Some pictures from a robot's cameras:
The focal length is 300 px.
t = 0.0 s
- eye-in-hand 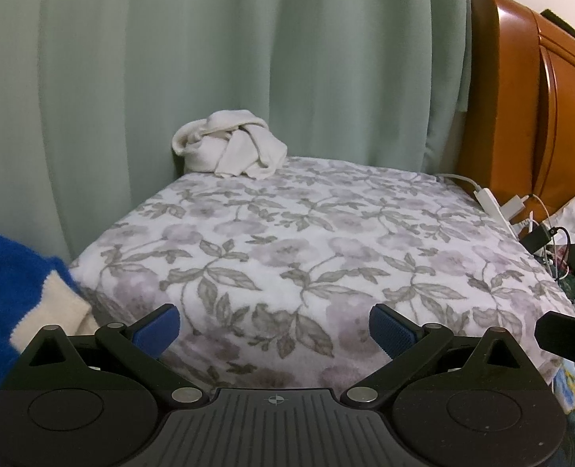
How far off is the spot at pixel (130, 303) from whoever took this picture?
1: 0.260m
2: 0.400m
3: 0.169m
1
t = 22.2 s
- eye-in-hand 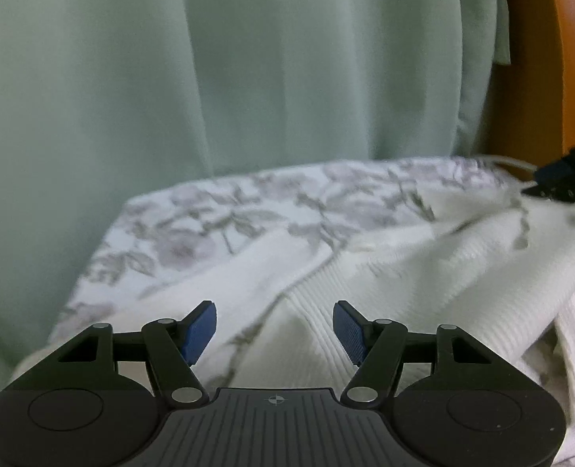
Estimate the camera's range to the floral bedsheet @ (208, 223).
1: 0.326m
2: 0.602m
1
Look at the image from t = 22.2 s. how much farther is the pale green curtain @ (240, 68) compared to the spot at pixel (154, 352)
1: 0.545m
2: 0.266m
2
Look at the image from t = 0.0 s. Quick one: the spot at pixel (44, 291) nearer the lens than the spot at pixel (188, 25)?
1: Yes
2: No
1
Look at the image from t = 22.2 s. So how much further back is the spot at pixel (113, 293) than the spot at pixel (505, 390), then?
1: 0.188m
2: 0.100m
1
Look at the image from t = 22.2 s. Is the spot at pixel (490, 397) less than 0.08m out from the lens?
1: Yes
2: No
1
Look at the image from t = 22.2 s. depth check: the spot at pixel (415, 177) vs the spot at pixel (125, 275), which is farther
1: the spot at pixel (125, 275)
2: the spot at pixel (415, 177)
2
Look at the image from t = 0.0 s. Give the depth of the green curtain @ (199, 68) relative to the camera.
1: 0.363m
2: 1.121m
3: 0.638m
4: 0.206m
3
